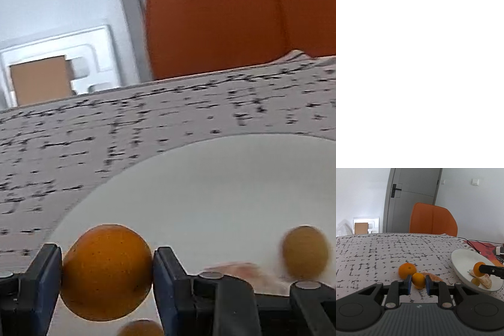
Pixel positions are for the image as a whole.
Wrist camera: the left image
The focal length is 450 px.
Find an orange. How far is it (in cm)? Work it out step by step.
Position in the image: (107, 272)
Endpoints: (106, 224), (106, 320)
Apparent size = 320 - 224 = 96 px
Physical size ≈ 2.9 cm
Distance = focal length * physical size / apparent size = 450 * 2.9 / 96 = 13.6 cm
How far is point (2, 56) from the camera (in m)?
1.753
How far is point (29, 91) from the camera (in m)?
1.771
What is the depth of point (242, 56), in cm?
68.7
